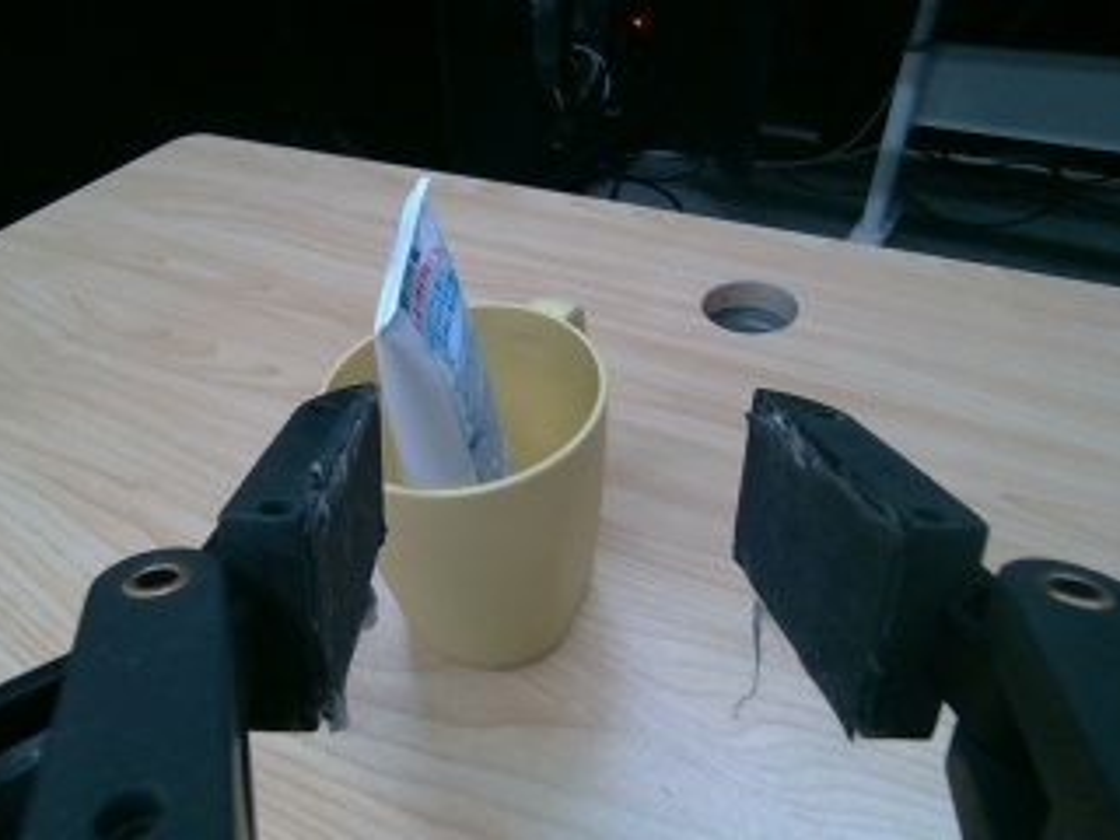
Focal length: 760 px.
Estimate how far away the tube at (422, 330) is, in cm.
18.9
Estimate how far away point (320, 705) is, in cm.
7.5
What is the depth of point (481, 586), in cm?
22.4
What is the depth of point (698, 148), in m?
1.998
